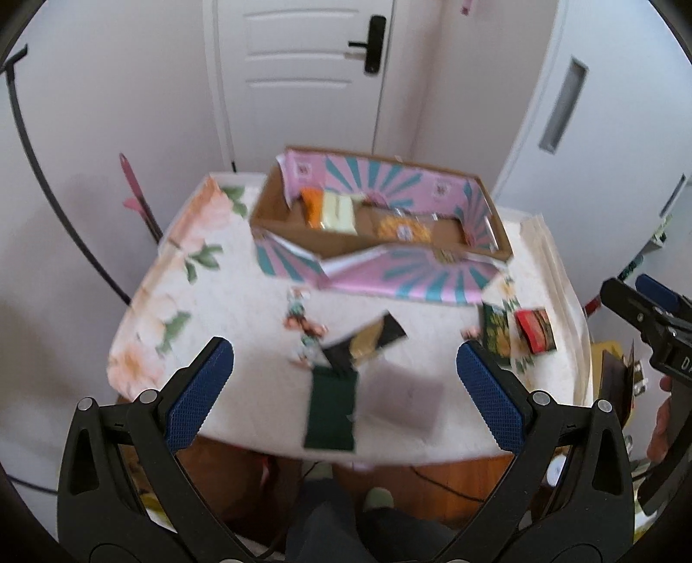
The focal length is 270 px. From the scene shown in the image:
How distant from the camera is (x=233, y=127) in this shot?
3.737 ft

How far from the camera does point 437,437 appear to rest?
238mm

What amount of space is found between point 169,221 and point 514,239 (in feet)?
3.899

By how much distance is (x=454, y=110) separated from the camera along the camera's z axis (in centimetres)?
64.6

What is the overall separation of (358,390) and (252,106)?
127.0 cm

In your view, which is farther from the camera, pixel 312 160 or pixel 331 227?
pixel 312 160

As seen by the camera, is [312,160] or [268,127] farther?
[268,127]

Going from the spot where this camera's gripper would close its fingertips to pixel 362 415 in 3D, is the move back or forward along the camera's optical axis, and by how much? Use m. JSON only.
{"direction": "forward", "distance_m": 0.122}

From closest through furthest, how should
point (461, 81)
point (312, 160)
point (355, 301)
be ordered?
point (355, 301) < point (312, 160) < point (461, 81)

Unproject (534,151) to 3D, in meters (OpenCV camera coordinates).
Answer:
(0.346, -0.206, 0.367)

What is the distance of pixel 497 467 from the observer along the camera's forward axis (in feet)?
2.370

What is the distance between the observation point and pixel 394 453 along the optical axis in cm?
22.6

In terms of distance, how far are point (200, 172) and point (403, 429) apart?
1.308 meters

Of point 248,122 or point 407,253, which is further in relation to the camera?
point 248,122

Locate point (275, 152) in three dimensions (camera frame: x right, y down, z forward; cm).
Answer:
(-36.8, -57.6, 126.3)

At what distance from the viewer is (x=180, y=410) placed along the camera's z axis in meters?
0.061

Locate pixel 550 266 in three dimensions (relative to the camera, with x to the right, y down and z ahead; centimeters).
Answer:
(36.2, 0.5, 37.0)

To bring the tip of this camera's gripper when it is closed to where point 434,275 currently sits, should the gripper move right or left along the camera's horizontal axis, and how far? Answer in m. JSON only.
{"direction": "right", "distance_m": 0.108}

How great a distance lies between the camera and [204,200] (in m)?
0.425

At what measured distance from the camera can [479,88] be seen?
475 millimetres

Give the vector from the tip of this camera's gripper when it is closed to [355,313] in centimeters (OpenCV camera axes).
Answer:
(1.2, 2.7, 20.3)

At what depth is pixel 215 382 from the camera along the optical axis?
0.285 feet

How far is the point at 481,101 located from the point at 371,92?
66.6 cm

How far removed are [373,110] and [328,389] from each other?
1151 mm

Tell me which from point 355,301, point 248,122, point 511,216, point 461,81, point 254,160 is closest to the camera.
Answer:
point 355,301

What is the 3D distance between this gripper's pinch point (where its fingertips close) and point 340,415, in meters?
0.172

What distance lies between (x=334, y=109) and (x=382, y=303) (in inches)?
41.29
